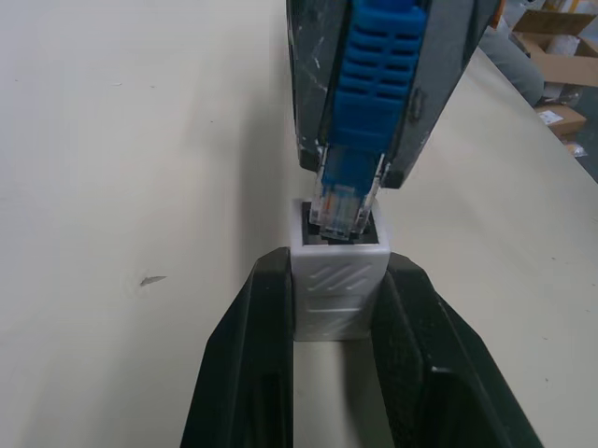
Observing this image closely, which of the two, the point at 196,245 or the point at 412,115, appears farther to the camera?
the point at 196,245

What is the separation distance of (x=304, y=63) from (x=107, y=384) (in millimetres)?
89

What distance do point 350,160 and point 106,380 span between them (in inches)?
3.24

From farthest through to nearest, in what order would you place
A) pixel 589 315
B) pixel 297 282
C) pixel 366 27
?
pixel 589 315 > pixel 297 282 > pixel 366 27

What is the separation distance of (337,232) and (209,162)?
3.84 inches

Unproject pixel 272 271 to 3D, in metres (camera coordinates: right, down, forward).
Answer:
(-0.005, 0.010, 0.076)

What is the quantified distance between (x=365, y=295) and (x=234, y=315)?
0.100 feet

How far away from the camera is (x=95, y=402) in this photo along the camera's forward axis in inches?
3.54

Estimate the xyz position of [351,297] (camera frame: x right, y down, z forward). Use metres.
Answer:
(0.012, 0.016, 0.083)

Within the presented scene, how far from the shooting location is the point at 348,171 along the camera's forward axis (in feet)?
0.227

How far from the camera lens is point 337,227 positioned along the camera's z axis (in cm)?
7.7

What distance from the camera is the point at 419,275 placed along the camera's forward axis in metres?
0.075

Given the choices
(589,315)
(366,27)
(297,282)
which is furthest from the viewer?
(589,315)

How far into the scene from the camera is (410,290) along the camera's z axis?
0.235 feet

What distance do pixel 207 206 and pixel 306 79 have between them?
0.083m

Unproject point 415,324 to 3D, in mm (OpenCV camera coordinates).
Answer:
(21, 18, 65)

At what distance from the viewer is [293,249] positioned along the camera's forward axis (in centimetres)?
7.6

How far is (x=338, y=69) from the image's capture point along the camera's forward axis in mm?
62

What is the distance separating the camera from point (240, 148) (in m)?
0.168

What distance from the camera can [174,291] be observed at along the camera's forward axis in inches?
4.38

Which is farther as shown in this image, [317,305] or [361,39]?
[317,305]

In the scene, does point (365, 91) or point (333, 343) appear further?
point (333, 343)
